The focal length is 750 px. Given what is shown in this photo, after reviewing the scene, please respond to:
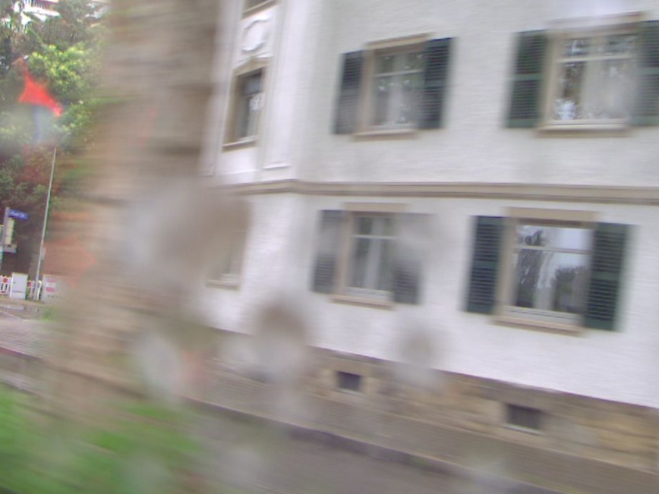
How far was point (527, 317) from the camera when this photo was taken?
38.5 ft

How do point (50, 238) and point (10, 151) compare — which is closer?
point (10, 151)

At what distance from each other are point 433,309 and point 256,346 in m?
3.99

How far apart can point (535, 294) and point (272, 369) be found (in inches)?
207

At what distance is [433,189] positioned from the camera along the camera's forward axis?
12824mm

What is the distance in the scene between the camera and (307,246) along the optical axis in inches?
577

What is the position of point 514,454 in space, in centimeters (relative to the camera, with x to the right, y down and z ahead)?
(257, 278, 1014)

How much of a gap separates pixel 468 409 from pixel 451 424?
37cm

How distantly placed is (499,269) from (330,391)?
3.89 meters

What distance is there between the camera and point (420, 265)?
12781 mm

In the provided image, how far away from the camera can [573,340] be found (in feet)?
36.5

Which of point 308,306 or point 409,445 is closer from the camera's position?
point 409,445

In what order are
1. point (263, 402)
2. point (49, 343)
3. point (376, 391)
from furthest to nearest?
1. point (49, 343)
2. point (376, 391)
3. point (263, 402)

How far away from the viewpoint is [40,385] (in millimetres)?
11378

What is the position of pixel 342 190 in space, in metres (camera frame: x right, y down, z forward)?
(0.24, -1.01, 14.16)

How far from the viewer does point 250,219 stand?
52.2 feet

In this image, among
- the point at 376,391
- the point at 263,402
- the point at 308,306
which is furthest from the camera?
the point at 308,306

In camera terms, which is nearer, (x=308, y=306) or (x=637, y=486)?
(x=637, y=486)

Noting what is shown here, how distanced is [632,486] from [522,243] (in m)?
4.61

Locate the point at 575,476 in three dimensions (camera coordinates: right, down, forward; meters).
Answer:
(3.08, 2.77, 9.06)

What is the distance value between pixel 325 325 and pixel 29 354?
5.81 m

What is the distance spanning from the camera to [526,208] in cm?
1182

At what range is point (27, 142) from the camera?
139 ft
